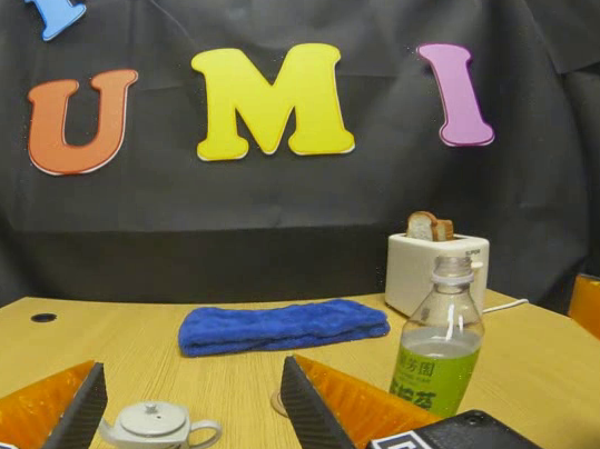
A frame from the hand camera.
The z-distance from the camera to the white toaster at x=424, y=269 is 557 millimeters.
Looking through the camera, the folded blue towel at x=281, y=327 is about 512 millimeters away.
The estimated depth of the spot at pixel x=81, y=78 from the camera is 693 millimeters.
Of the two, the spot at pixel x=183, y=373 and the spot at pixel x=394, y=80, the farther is the spot at pixel x=394, y=80.
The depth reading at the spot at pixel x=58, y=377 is 102 millimeters.
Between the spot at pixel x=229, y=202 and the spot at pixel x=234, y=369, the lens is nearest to the spot at pixel x=234, y=369.
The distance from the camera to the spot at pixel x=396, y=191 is 742 millimeters.
